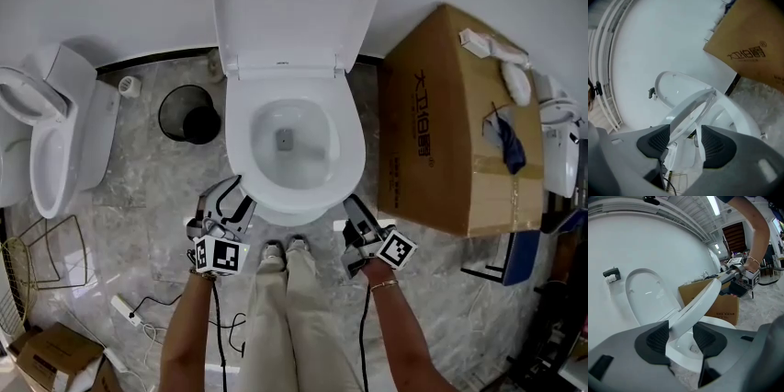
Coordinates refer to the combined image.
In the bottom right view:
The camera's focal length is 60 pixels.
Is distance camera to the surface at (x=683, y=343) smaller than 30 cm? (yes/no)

no

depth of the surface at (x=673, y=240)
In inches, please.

~39.4 in

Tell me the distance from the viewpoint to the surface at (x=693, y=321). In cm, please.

~8.6 cm

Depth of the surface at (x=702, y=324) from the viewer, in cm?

~7.8 cm

